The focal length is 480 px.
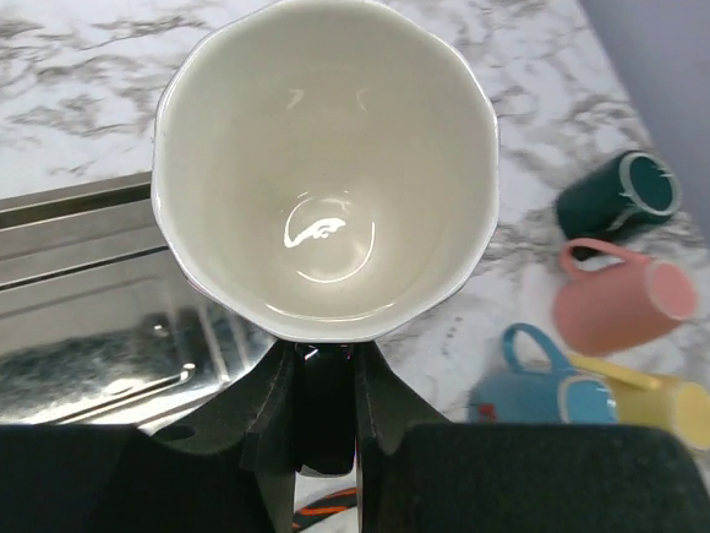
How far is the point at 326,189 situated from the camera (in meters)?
0.155

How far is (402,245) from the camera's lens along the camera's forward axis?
145 mm

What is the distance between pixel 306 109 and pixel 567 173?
1.654 feet

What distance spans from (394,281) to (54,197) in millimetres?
344

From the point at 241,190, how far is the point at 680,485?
123mm

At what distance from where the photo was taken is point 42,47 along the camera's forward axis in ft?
1.389

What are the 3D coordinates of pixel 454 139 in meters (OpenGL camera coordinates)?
(0.026, 0.033, -0.125)

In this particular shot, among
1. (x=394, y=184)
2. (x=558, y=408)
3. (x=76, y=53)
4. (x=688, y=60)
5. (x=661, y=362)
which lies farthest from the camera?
(x=688, y=60)

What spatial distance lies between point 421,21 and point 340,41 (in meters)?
0.519

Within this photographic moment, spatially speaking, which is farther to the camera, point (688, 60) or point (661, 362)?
point (688, 60)

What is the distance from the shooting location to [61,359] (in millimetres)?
343

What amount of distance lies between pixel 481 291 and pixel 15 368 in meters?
0.394

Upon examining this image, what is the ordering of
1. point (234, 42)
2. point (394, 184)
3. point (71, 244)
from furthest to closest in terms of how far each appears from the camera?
1. point (71, 244)
2. point (394, 184)
3. point (234, 42)

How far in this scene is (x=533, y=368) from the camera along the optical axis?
460 millimetres

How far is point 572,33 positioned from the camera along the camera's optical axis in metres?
0.656

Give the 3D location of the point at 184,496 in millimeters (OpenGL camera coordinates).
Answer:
(-14, -19, -38)

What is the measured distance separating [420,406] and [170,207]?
0.230ft

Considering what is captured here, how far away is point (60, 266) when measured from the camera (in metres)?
0.365

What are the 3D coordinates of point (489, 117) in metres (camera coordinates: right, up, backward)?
(0.032, 0.036, -0.116)

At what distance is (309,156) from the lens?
14.7 centimetres

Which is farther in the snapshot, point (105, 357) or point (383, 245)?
point (105, 357)

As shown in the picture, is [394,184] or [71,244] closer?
[394,184]

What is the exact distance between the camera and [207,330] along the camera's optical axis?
381mm
